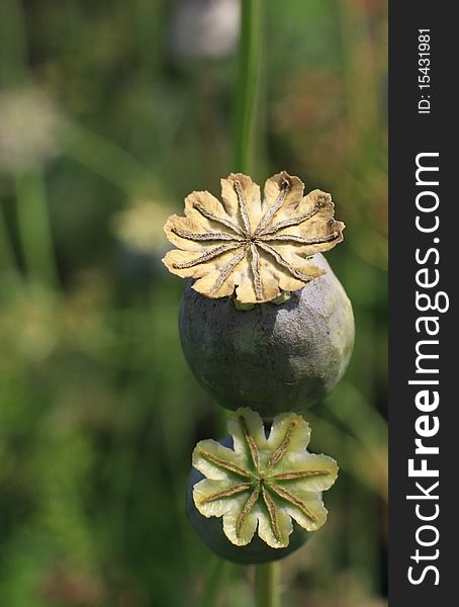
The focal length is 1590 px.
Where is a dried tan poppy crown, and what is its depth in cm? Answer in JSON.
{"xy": [252, 238], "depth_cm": 30.4}
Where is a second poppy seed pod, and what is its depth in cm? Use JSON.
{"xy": [270, 345], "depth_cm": 30.3}
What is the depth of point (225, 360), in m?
0.305
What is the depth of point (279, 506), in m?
0.309
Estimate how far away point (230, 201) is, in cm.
31.0
